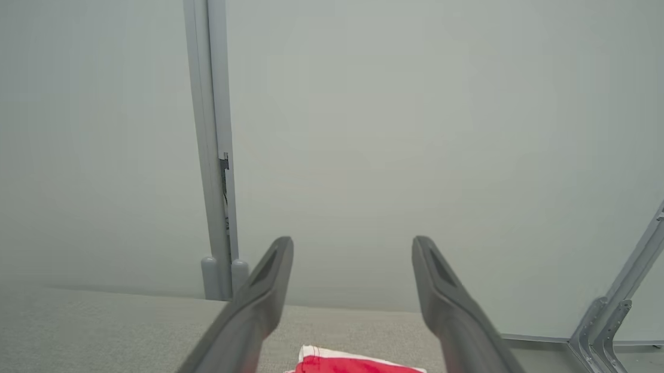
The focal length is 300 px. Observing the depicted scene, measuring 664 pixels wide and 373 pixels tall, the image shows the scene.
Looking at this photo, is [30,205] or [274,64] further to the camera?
[30,205]

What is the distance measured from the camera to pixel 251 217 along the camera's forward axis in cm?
67.2

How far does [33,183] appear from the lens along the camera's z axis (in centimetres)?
65.4

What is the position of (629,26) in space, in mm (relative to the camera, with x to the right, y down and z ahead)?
(526, -286, 498)

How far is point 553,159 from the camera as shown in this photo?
581 millimetres

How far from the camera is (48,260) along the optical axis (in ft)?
2.366

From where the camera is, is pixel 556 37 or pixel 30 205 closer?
pixel 556 37

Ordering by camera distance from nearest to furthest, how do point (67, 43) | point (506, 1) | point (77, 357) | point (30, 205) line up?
point (77, 357) < point (506, 1) < point (67, 43) < point (30, 205)

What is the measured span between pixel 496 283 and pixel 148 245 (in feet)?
2.795

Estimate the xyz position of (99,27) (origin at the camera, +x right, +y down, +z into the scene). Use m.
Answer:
(-0.409, -0.280, 0.552)

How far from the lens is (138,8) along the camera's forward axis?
0.542 metres

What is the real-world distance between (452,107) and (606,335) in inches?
29.17

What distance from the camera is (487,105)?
56.0 centimetres

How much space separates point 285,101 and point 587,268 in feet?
2.625

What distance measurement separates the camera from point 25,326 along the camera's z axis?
34.0 cm

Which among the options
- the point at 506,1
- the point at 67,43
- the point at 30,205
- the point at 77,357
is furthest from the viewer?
the point at 30,205

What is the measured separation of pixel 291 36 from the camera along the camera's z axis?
54.7cm

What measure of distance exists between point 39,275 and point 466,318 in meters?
1.041

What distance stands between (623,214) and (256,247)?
0.840 metres

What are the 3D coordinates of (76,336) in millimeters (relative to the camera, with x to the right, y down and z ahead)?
(-299, 175, 333)

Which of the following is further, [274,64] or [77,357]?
[274,64]

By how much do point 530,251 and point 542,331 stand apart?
11.01 inches

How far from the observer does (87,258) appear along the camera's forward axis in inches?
28.23
